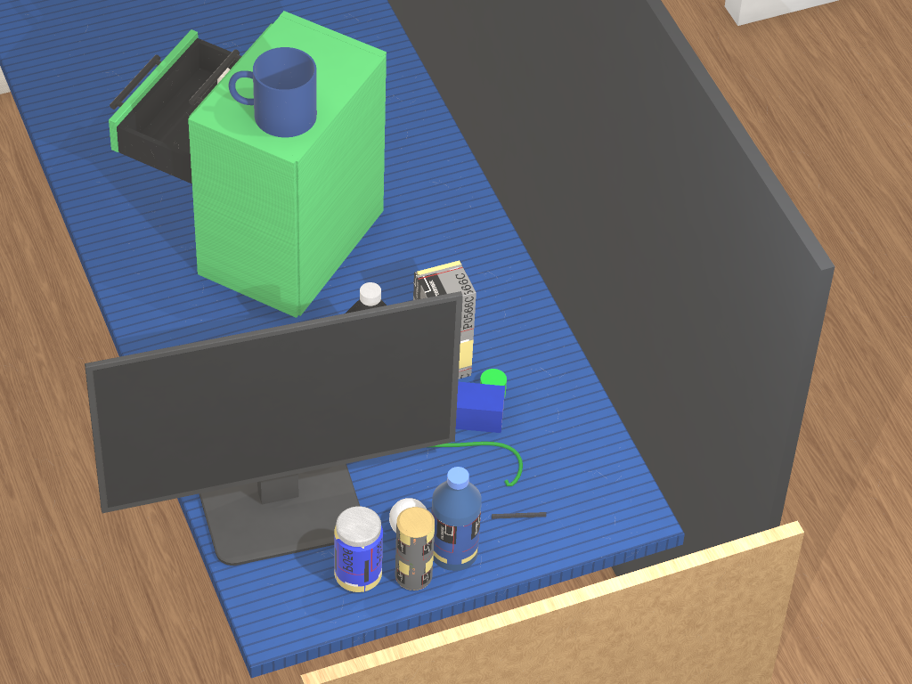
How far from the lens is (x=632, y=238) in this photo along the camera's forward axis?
13.421 ft

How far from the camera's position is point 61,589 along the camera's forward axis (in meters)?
4.572

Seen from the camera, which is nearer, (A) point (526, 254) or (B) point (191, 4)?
(A) point (526, 254)

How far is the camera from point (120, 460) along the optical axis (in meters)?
3.626

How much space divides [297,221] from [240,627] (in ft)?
2.040

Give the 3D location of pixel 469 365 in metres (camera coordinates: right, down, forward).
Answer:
(0.021, 0.036, 3.973)

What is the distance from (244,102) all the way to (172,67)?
0.278 m

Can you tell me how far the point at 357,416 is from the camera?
3701 mm

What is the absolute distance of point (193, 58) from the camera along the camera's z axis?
13.519ft

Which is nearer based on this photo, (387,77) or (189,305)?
(189,305)

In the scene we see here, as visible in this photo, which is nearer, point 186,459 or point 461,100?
point 186,459

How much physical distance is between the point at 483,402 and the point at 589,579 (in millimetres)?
821

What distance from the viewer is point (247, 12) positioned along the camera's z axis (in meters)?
4.503

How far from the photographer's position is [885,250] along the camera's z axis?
5161mm

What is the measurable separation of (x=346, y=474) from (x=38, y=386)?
119.1 cm

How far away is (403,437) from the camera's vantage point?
376.8 centimetres

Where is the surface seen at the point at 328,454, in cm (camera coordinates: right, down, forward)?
(-18.2, 16.0, 374.8)

